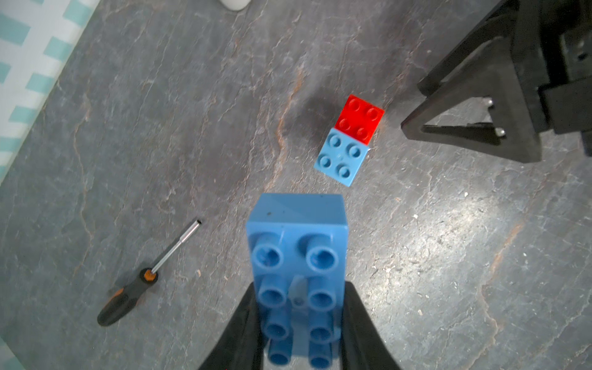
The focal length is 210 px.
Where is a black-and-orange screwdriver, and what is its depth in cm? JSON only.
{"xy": [128, 298], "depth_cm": 27.1}
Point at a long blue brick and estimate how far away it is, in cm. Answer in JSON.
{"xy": [296, 243], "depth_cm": 6.5}
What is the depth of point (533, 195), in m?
0.201
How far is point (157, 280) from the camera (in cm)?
28.5
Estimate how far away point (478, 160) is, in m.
0.207
